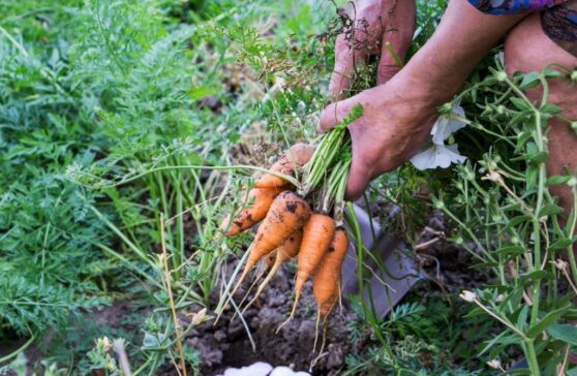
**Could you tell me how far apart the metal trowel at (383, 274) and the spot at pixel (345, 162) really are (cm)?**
That's roughly 16.0 centimeters.

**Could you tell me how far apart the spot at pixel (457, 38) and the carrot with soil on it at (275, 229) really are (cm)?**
That's roughly 24.3 centimeters.

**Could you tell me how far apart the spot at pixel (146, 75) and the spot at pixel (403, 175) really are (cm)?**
That's roughly 32.3 centimeters.

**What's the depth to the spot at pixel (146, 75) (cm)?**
I'd estimate 130.8 centimeters.

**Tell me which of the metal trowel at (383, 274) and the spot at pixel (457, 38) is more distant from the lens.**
I'd go with the metal trowel at (383, 274).

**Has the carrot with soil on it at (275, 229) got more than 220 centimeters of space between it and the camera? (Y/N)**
N

